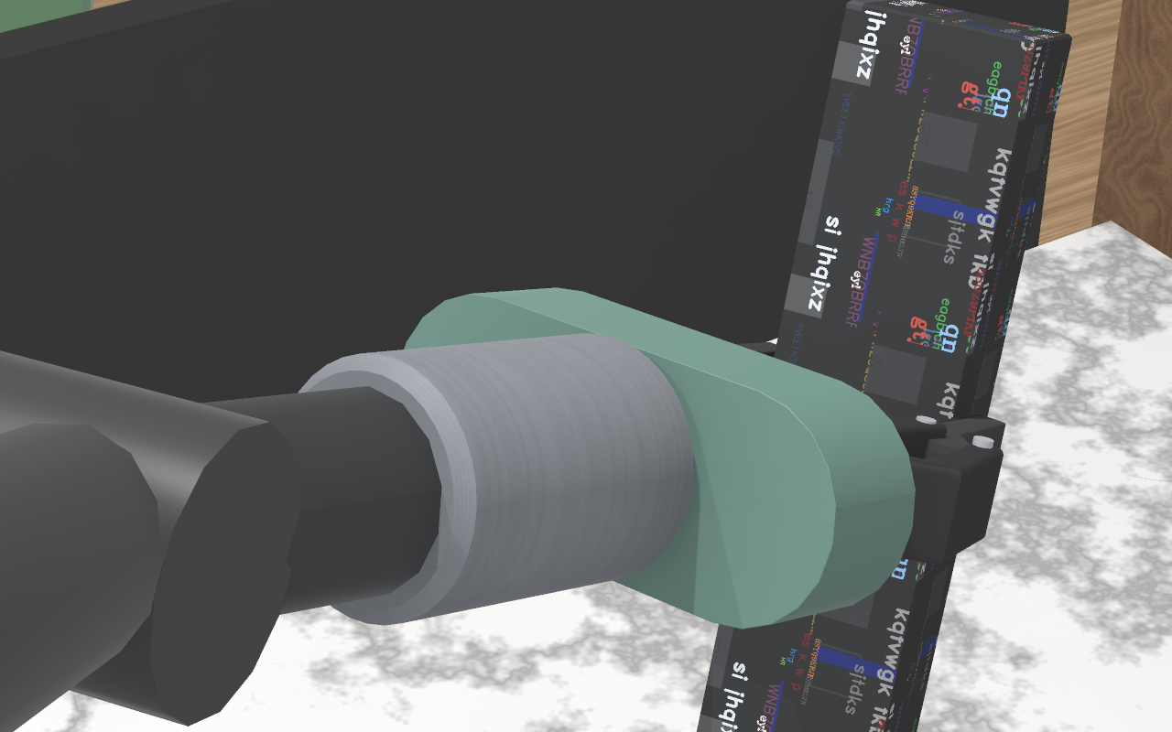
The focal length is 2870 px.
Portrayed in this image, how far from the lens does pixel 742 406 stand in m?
0.58

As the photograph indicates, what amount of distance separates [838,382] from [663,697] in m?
0.47

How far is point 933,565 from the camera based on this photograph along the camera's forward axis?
680 millimetres

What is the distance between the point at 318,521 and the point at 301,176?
66.0cm

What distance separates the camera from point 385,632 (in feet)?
3.54

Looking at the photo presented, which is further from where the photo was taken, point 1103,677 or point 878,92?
point 1103,677

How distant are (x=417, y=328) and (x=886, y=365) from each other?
0.364ft

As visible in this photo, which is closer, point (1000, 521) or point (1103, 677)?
point (1103, 677)

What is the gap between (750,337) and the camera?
134.8cm

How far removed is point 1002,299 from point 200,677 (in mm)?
264

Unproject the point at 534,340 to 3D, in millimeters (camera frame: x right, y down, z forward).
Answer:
(-10, -5, 577)

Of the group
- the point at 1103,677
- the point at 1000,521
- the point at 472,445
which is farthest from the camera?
the point at 1000,521

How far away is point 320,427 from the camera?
20.22 inches

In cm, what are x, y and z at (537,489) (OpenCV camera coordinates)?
(-0.9, 2.3, 54.3)

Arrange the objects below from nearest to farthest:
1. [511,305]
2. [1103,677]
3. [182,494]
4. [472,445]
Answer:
[182,494], [472,445], [511,305], [1103,677]

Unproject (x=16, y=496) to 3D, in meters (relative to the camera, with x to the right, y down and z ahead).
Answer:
(-0.077, 0.018, 0.390)

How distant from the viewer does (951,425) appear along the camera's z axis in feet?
2.13

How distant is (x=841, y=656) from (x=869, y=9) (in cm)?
15.1

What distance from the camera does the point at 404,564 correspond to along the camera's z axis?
52.9 cm

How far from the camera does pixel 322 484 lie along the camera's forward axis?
50.6cm

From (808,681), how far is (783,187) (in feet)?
2.14

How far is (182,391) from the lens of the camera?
117.0 cm
